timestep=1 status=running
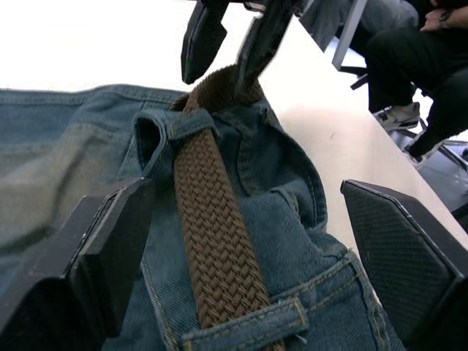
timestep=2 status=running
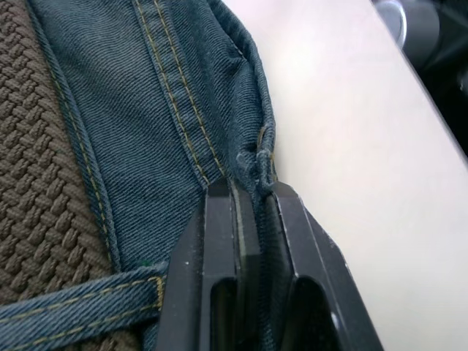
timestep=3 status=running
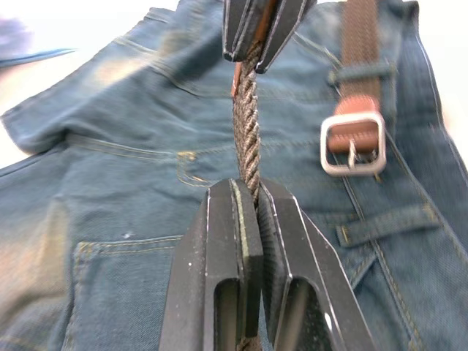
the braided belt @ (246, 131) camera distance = 9.7 centimeters.
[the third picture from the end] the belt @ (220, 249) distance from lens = 13.4 centimeters.
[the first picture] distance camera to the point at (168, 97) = 27.4 centimeters.
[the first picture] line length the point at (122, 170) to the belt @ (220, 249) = 12.2 centimeters.
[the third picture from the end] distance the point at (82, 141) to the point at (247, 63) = 14.1 centimeters.
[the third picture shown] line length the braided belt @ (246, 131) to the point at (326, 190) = 15.1 centimeters.
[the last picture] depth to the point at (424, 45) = 30.1 centimeters.
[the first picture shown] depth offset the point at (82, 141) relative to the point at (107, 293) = 16.4 centimeters.
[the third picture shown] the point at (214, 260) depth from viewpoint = 6.0 centimeters.
